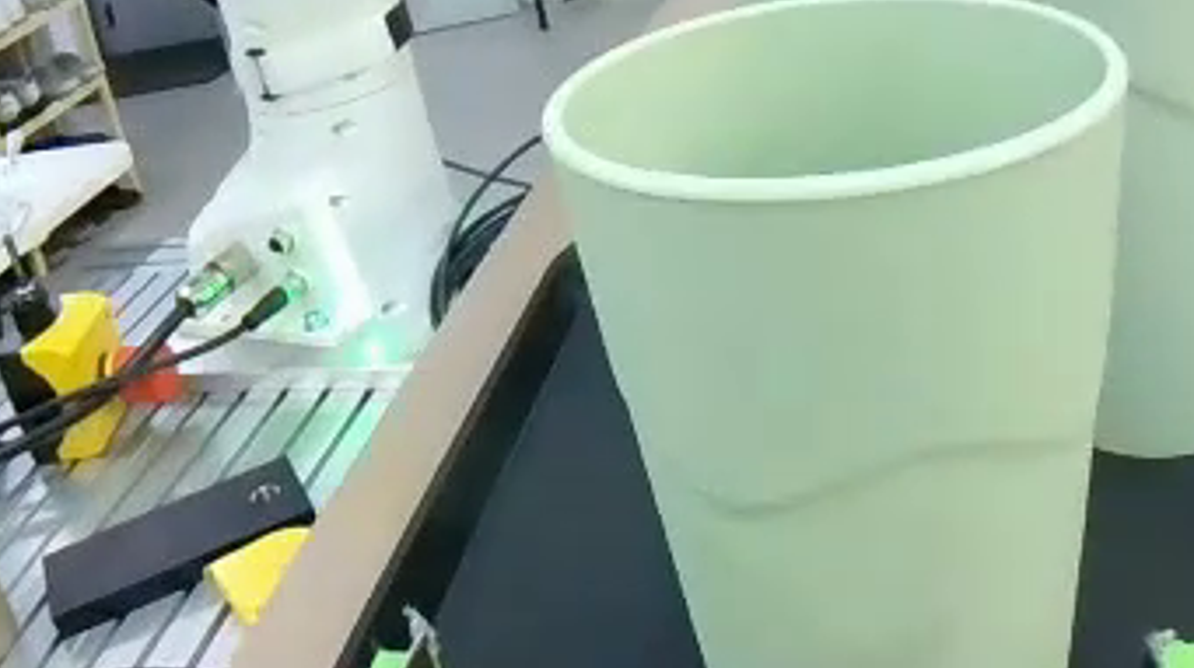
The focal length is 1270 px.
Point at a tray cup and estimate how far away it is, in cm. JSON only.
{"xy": [845, 194], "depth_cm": 14.9}
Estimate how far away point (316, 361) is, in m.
0.739
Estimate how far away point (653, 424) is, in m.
0.186
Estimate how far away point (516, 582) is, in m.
0.335
